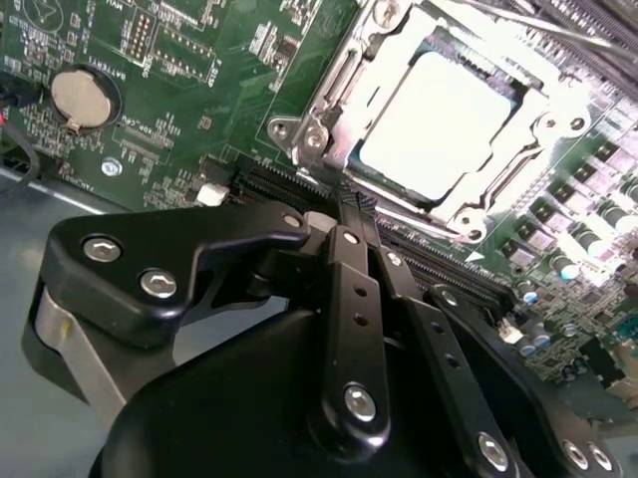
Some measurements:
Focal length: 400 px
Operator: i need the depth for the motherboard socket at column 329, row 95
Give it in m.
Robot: The camera sees the motherboard socket at column 329, row 95 at a depth of 0.134 metres.
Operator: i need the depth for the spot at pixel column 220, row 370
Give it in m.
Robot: The camera sees the spot at pixel column 220, row 370 at a depth of 0.065 metres.
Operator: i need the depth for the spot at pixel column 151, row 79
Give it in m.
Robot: The camera sees the spot at pixel column 151, row 79 at a depth of 0.138 metres.
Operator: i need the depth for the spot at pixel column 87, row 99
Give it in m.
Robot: The camera sees the spot at pixel column 87, row 99 at a depth of 0.136 metres.
